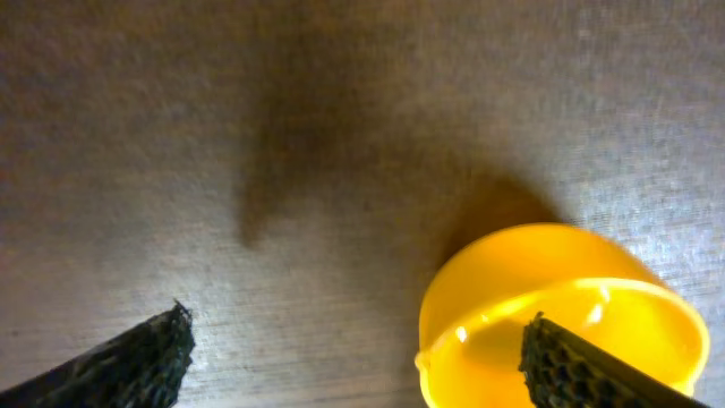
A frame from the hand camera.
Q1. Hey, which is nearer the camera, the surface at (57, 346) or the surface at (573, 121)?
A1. surface at (573, 121)

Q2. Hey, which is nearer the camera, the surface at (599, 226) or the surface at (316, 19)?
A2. surface at (316, 19)

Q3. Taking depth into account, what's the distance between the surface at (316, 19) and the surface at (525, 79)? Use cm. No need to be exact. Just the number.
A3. 5

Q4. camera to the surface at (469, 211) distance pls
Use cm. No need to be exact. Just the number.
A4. 11

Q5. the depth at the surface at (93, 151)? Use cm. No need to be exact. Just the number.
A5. 10

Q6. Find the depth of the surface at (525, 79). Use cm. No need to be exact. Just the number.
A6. 9

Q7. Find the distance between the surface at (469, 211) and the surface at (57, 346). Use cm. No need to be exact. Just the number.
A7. 15

